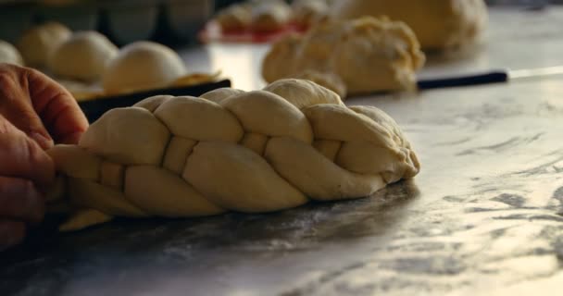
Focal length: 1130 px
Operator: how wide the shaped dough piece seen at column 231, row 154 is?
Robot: About 81mm
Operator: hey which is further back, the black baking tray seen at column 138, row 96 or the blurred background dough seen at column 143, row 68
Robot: The blurred background dough
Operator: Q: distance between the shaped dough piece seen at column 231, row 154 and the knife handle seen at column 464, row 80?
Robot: About 472mm
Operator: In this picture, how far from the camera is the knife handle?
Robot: About 1162mm
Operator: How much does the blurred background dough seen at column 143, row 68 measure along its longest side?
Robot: About 84mm
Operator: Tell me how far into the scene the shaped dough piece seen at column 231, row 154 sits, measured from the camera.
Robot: About 752mm
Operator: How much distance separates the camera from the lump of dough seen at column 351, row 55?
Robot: About 1116mm
